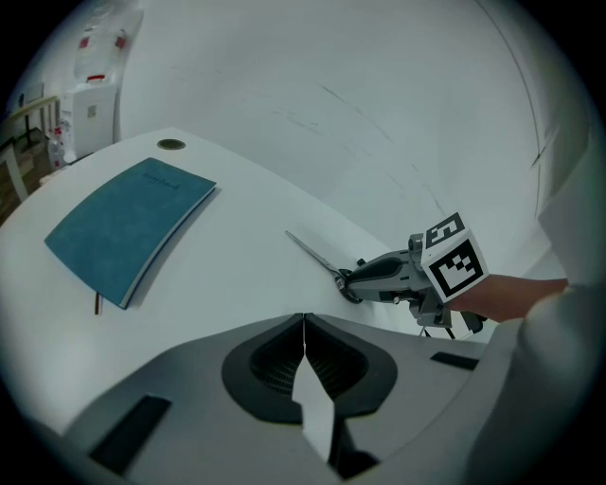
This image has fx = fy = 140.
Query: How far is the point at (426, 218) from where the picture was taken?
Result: 63 cm.
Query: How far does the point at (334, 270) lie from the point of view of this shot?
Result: 26 cm.
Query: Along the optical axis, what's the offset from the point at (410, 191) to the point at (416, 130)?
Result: -17 cm.
